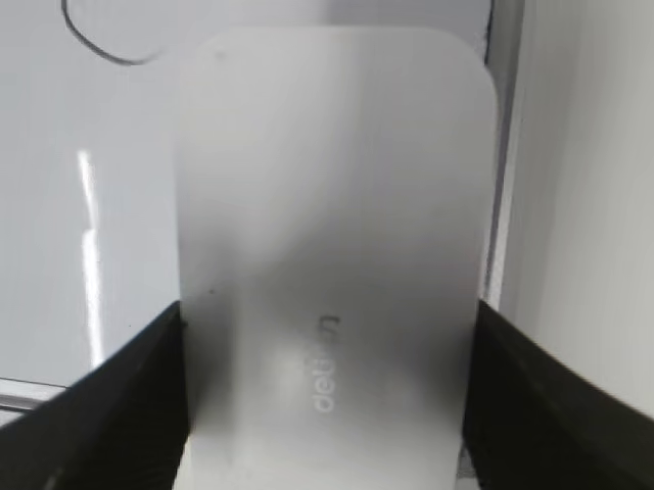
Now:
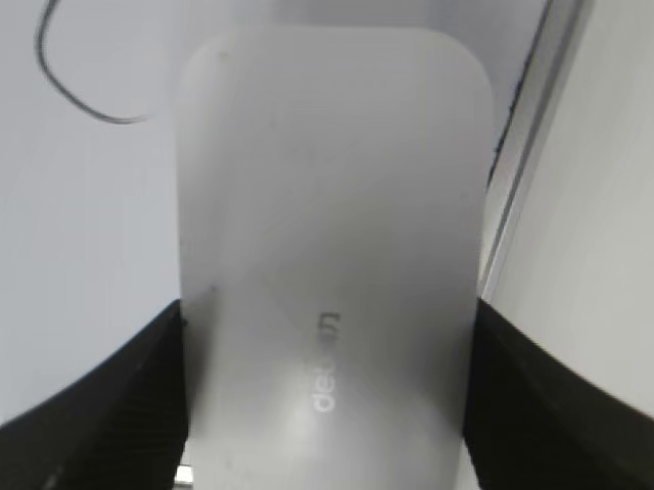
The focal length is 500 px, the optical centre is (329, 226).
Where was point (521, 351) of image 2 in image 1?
on the gripper
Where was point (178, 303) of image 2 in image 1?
on the gripper
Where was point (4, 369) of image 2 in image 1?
[68, 308]
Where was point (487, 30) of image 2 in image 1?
out of view
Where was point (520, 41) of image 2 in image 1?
out of view
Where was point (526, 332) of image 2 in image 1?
[573, 238]
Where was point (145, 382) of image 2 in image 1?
on the gripper
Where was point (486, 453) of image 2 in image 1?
on the gripper
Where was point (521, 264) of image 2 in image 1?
[553, 160]
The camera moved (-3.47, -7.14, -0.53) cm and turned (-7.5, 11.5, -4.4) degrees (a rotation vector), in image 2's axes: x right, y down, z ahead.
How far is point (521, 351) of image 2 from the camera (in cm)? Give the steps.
Same point in image 1: it moves with the camera, so can't triangulate
Depth by eye ≈ 9.0 cm
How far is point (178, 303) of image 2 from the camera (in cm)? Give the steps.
Same point in image 1: it moves with the camera, so can't triangulate
Depth by eye ≈ 11.2 cm
